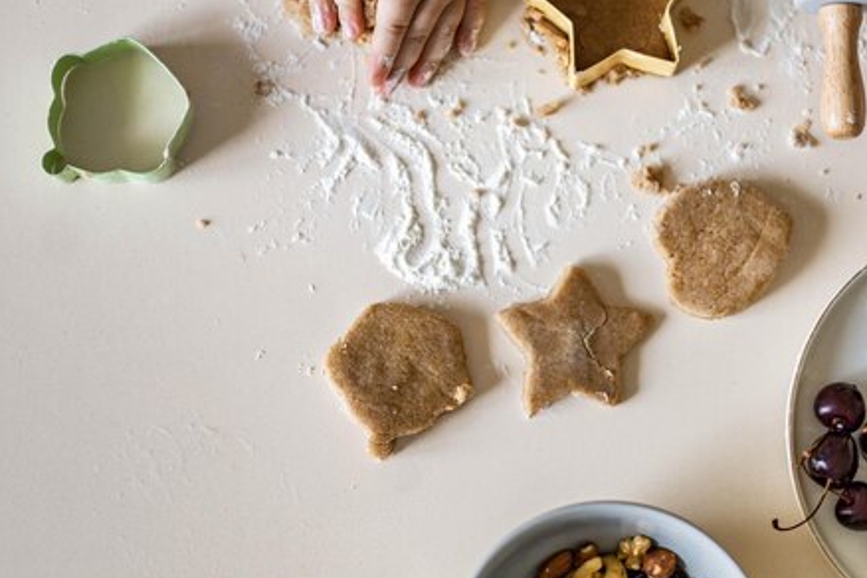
width of the rolling pin wooden handle at (842,72) ... 2 cm
the green flower cookie cutter at (115,115)_width ... 7 cm
the rolling pin wooden handle at (842,72) longest visible dimension ... 6 cm
camera-to-rolling pin wooden handle at (842,72) distance ... 88 cm
